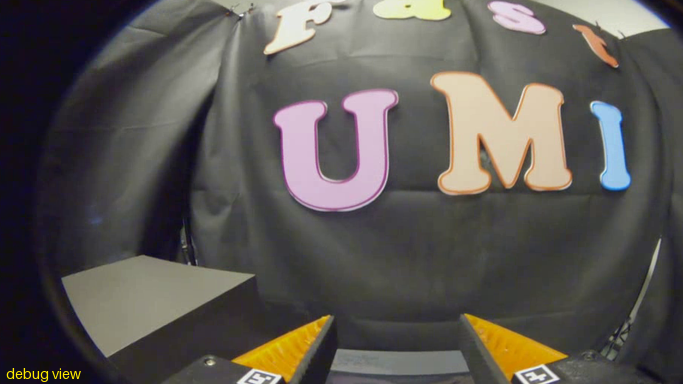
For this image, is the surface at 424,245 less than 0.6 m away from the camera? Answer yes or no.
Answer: Yes.
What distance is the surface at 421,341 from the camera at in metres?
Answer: 0.429 m.
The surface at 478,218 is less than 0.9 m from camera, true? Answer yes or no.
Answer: Yes.
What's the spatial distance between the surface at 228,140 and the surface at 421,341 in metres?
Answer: 0.724 m.
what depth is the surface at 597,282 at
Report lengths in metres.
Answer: 0.303 m.
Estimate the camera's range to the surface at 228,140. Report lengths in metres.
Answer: 0.582 m.
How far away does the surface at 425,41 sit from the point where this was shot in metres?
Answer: 0.425 m.
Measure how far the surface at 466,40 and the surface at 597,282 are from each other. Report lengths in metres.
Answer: 0.741 m.
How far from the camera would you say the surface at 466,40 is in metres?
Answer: 0.400 m.
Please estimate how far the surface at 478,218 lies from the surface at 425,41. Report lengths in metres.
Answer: 0.453 m.
